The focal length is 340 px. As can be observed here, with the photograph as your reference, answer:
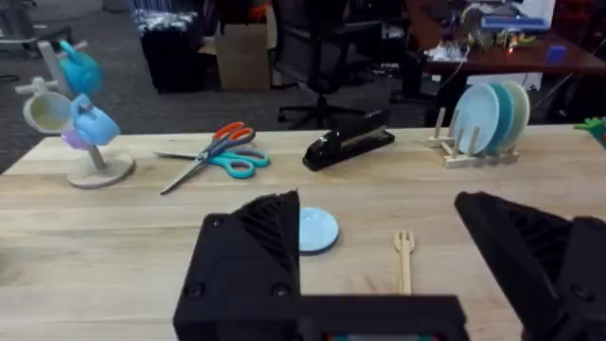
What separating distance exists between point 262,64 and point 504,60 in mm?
2160

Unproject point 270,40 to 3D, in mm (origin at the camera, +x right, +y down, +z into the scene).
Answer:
(-274, -1222, 3155)

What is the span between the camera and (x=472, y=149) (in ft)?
1.84

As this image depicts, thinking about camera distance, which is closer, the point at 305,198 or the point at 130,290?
the point at 130,290

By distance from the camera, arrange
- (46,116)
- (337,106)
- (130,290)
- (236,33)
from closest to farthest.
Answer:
(130,290)
(46,116)
(337,106)
(236,33)

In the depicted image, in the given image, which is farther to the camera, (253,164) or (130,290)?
(253,164)

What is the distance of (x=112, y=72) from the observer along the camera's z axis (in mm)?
3716

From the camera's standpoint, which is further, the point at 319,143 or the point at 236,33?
the point at 236,33

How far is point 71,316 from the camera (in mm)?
361

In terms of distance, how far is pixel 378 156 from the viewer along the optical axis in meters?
0.60

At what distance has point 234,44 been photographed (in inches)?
118.72

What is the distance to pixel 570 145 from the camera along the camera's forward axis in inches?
24.66

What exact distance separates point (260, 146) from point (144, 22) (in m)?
2.96

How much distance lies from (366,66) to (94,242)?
2063mm

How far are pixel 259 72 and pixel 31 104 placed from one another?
2.83m

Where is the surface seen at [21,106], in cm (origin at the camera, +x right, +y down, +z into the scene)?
(-248.3, -59.9, 306.7)

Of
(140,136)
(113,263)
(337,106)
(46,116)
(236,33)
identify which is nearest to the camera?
(113,263)

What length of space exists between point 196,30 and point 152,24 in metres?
0.39

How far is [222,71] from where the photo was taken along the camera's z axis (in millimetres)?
3160

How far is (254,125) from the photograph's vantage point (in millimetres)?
2635

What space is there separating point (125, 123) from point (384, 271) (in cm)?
279.1

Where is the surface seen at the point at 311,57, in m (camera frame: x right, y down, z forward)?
(0.069, -0.685, 2.027)

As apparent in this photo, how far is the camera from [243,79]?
320.6 centimetres
